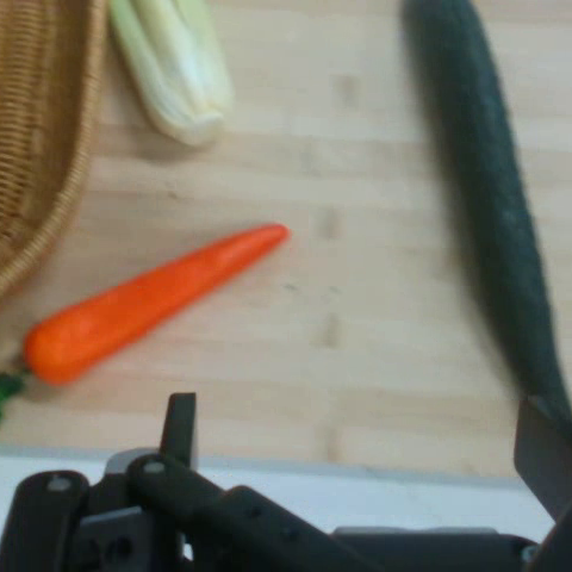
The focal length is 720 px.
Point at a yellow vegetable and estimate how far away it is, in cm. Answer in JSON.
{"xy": [167, 36], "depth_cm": 45.5}
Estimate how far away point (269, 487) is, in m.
0.43
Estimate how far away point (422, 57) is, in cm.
49.8
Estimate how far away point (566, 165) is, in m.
0.48
